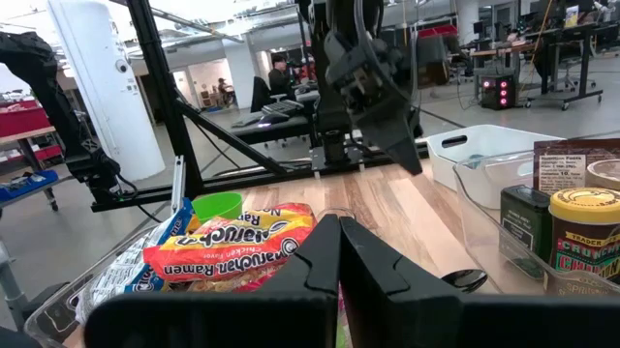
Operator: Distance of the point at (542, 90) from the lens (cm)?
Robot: ~455 cm
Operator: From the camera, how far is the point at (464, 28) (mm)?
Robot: ~4686 mm
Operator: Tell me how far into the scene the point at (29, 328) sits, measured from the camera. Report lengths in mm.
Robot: ~353 mm
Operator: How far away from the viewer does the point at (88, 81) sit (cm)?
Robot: ~343 cm
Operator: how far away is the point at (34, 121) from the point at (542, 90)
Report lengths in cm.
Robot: ~644 cm
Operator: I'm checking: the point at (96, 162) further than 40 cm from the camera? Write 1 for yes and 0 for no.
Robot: 1
